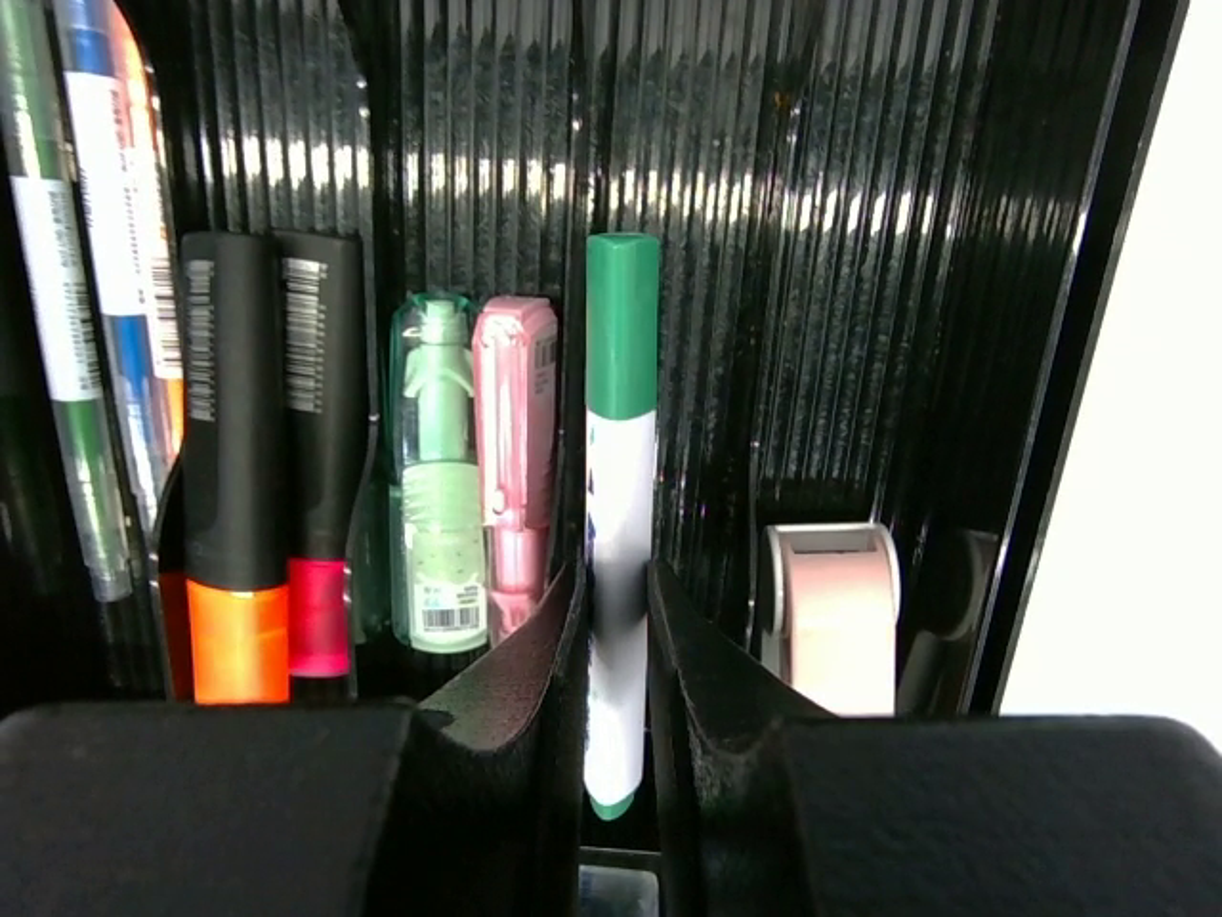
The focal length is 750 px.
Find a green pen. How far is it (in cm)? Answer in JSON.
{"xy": [31, 125], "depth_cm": 15.4}
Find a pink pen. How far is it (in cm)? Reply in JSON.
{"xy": [516, 329], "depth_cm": 14.9}
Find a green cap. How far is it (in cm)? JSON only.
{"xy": [621, 258], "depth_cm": 12.1}
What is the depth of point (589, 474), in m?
0.144
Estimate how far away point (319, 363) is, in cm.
16.1
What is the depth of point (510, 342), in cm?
15.0
